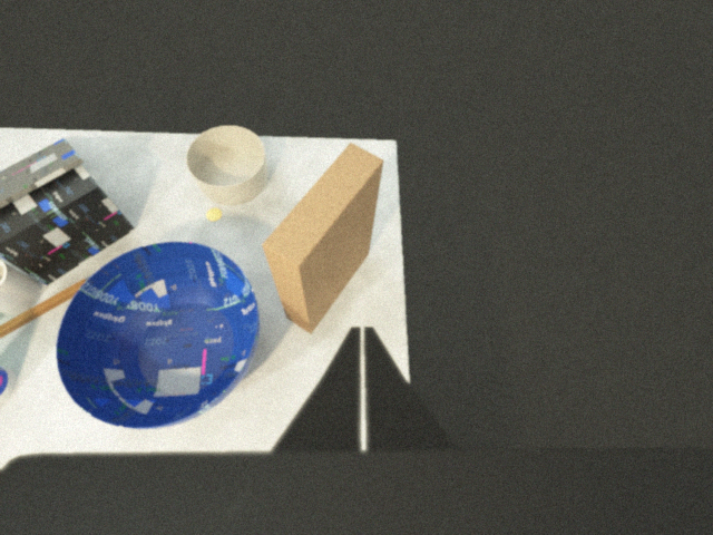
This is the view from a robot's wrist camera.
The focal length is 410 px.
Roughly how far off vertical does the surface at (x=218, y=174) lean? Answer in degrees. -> 90
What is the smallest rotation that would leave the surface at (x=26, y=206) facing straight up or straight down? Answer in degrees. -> 0
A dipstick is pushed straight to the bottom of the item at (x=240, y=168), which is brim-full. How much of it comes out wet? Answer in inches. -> 2.0
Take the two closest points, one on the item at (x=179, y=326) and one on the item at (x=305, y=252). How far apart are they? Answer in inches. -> 1.1
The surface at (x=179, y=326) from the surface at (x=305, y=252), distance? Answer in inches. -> 11.2
